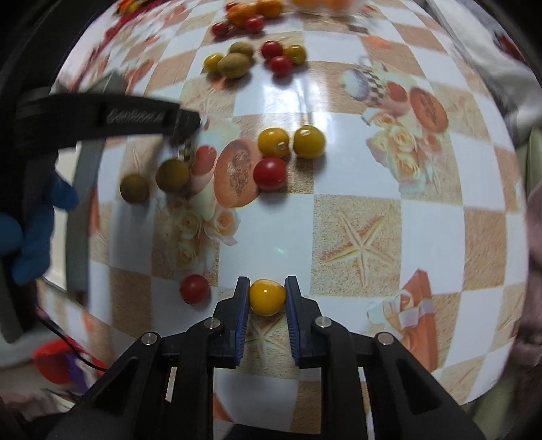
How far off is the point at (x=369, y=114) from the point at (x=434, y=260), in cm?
Straight line: 11.8 centimeters.
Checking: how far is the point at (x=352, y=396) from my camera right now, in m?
About 0.038 meters.
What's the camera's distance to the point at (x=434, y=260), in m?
It's roughly 0.110 meters from the lens.
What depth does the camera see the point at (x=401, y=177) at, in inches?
I'd estimate 4.7 inches.
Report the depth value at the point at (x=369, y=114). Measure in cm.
The camera is 12.7 centimeters from the point at (x=369, y=114).
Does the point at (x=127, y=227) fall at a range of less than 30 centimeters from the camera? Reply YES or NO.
YES
